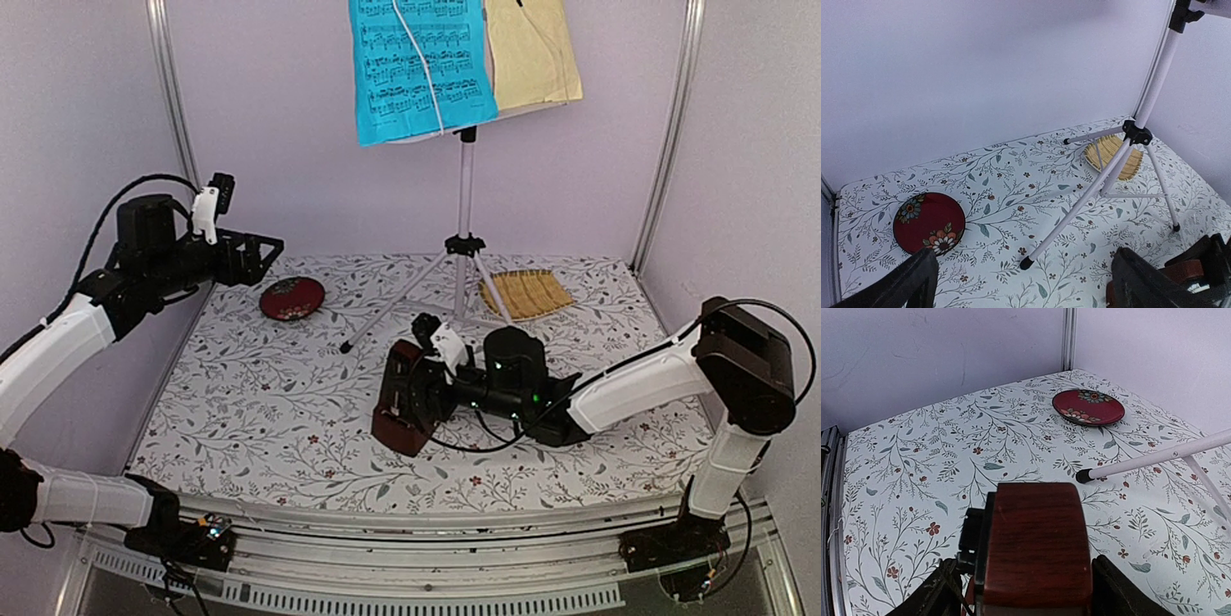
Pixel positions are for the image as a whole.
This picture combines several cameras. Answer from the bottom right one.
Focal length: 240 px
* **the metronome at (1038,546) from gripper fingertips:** 5.0 centimetres.
